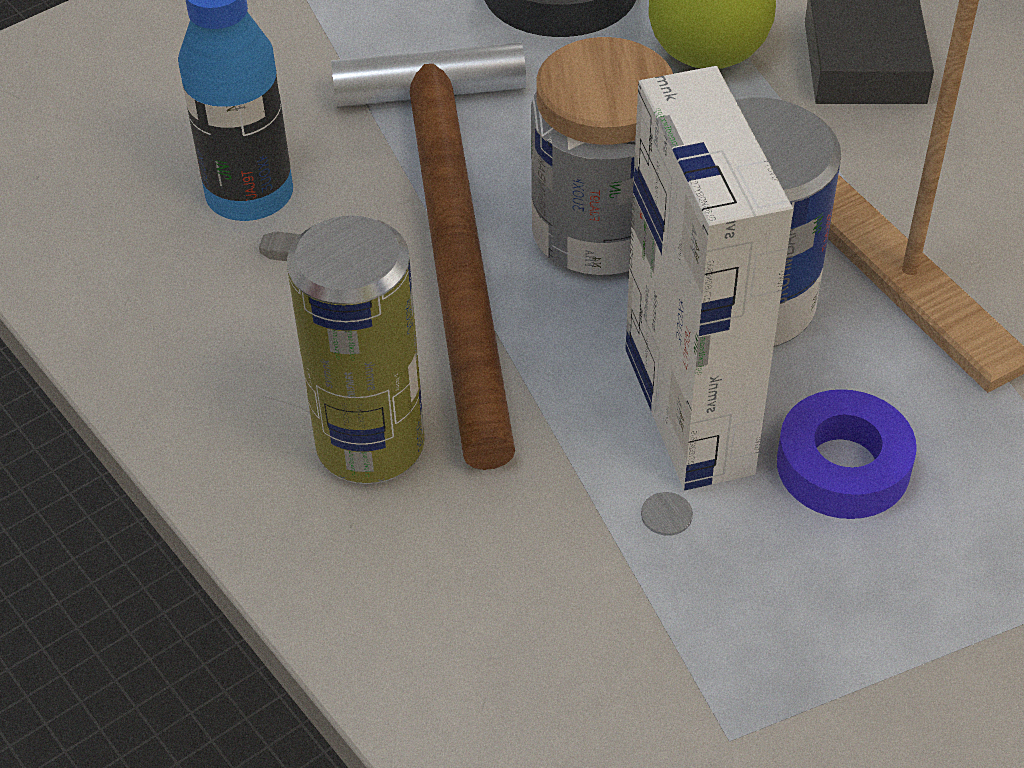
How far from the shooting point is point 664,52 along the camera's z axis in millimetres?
1066

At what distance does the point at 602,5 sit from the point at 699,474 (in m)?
0.350

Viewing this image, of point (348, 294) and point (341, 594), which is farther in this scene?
point (341, 594)

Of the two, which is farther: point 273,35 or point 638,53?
point 273,35

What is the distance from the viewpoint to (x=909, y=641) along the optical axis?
2.613ft

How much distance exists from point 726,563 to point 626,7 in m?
0.406

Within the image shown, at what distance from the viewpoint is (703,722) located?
2.534ft

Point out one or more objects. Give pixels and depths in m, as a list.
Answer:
- can [358, 347]: 0.780 m

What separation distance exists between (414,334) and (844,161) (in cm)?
31.8

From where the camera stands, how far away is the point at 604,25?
107.9 centimetres

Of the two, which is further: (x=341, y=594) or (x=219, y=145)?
(x=219, y=145)

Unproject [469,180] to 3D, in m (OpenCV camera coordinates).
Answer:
(-0.024, -0.113, 0.996)

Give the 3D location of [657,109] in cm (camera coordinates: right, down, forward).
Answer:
(6.2, -11.7, 76.4)

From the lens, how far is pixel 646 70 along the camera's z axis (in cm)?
88.9

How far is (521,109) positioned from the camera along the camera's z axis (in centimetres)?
103.4

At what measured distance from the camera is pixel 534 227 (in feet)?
3.117

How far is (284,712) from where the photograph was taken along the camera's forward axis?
6.084 feet

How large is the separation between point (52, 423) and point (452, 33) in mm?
1178
